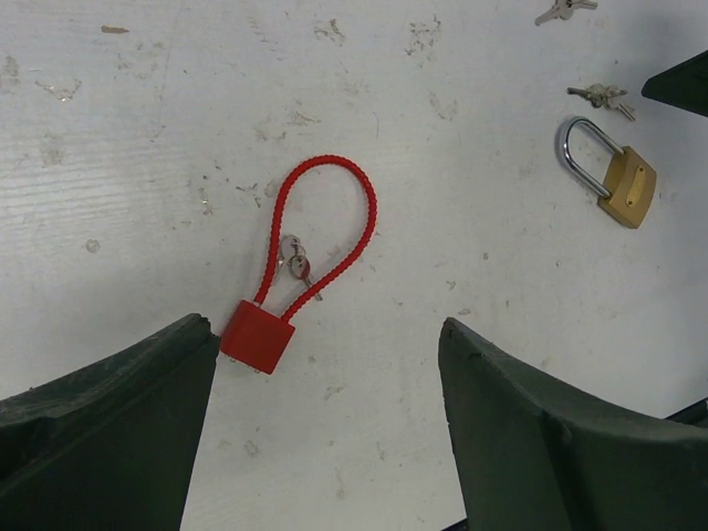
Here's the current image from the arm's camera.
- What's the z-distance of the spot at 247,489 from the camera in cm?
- 28.0 cm.
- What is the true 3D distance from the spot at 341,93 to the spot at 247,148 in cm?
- 7.2 cm.
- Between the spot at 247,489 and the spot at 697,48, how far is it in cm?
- 56.1 cm.
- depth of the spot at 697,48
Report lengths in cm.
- 47.4 cm.
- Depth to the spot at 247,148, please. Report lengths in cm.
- 27.3 cm.
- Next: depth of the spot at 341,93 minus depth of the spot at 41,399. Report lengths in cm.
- 22.1 cm.
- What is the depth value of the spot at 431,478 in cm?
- 34.4 cm.
